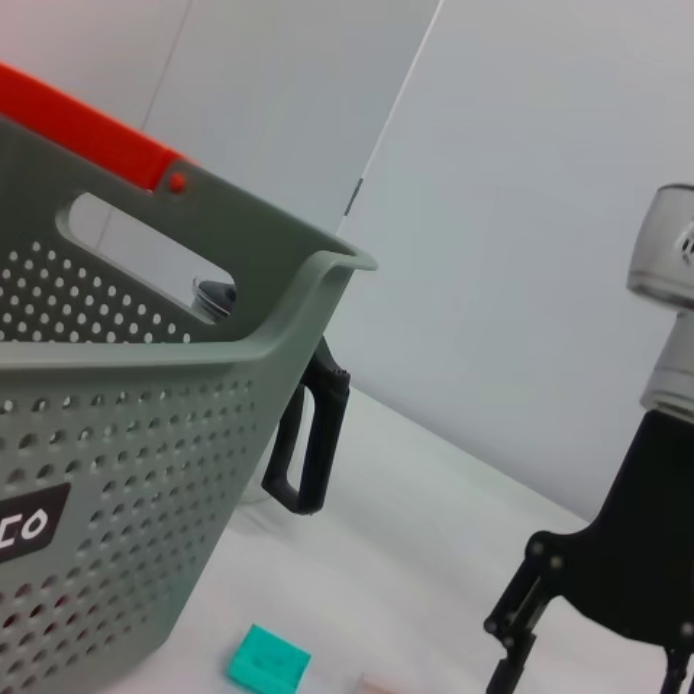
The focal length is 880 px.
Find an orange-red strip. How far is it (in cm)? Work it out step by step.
Pixel: (38, 106)
Edge pixels: (15, 121), (34, 79)
Apparent span = √((34 − 15)² + (121 − 79)²) = 46 px
Real span ≈ 2.3 cm
Distance from the camera = focal length × real span ÷ apparent span = 880 × 2.3 ÷ 46 = 44.0 cm
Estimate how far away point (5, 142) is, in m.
0.443
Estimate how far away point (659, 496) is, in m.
0.380
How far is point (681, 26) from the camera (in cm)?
82.0
